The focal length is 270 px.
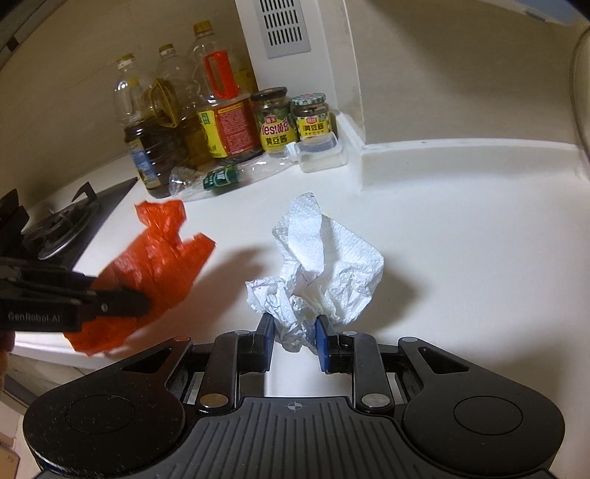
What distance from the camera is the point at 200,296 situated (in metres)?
0.263

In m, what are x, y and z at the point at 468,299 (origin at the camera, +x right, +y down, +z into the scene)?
(0.154, 0.043, 0.199)

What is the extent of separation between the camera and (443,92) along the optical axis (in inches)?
10.21

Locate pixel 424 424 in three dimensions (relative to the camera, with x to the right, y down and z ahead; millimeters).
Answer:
(28, 37, 44)

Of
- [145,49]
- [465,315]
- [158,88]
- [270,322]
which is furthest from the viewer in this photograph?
[145,49]

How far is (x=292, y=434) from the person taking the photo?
0.149 feet

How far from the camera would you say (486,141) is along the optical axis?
291 millimetres

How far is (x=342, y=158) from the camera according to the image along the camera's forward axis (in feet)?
1.415

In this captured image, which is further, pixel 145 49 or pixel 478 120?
pixel 145 49

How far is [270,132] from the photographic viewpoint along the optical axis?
44.8 centimetres

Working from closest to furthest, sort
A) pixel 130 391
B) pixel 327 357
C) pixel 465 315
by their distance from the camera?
pixel 130 391, pixel 327 357, pixel 465 315

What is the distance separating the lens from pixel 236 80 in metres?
0.412

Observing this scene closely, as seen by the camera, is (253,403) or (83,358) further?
(83,358)

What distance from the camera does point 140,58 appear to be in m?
0.475

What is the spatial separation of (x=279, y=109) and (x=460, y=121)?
29.2 centimetres

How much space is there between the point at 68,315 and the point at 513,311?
327 millimetres

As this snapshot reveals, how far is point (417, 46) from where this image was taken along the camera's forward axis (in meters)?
0.226

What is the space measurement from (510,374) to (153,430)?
0.221 meters

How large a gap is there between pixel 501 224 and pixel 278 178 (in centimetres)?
33.3

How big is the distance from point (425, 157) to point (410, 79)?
0.102 m

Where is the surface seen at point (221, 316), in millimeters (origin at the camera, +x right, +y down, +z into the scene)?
(-63, 61, 238)

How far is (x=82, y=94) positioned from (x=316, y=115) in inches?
26.81
